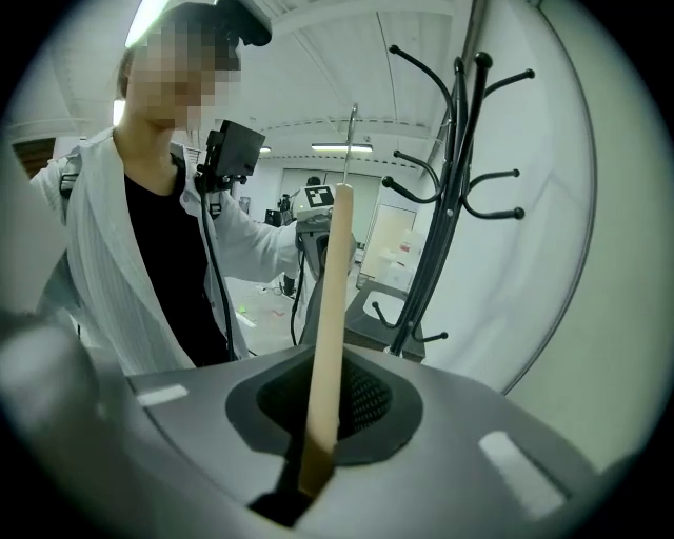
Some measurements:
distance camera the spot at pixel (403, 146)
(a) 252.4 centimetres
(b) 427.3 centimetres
a
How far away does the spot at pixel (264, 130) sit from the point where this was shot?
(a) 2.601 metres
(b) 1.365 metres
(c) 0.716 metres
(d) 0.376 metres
a
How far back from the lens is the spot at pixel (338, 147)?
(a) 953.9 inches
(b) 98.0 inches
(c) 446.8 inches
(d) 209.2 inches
b
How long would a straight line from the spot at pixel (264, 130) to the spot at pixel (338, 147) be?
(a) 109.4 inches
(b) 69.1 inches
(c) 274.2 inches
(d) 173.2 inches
b
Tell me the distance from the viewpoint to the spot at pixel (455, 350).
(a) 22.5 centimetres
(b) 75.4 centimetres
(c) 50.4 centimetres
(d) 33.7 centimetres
c
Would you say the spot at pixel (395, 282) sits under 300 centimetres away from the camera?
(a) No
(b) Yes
b
